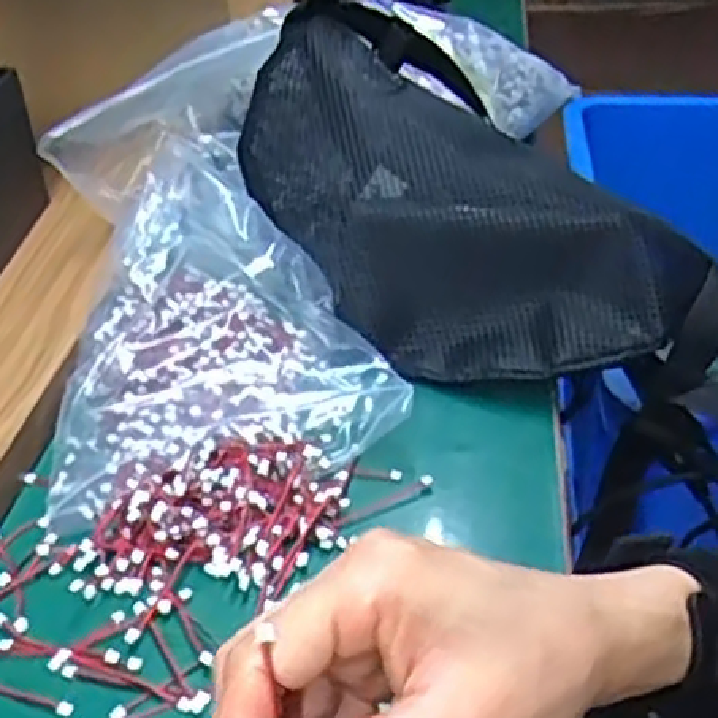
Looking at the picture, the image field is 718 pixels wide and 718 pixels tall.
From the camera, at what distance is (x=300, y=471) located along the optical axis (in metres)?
0.451

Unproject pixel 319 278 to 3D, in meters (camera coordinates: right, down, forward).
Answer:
(-0.020, -0.040, 0.499)

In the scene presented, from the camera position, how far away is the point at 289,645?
0.259 meters

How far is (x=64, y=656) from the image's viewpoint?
390 millimetres

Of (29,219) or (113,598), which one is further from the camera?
(29,219)

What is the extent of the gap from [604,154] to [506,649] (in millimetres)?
818

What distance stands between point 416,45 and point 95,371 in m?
0.257

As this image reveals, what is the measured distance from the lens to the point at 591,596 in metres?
0.286

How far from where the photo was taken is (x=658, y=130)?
3.172 feet

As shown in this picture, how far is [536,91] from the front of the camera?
727mm

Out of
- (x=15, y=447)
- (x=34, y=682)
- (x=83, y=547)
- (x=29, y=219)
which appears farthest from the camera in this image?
(x=29, y=219)

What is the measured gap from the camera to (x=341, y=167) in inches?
22.23

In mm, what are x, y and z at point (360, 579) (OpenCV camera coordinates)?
(1, 57, 263)

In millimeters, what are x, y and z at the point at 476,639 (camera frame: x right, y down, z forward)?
(31, 73, 261)

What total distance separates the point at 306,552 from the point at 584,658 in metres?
0.177

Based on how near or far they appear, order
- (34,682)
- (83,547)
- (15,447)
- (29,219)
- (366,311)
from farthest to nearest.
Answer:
(29,219) → (366,311) → (15,447) → (83,547) → (34,682)

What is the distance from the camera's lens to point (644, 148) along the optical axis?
0.993 m

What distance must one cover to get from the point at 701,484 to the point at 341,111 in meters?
0.284

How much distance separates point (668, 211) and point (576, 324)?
2.154 ft

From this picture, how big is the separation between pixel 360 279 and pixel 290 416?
0.332 ft

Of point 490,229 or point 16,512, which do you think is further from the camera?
point 490,229

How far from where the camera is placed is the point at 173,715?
1.208 ft

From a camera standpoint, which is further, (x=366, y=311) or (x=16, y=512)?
(x=366, y=311)
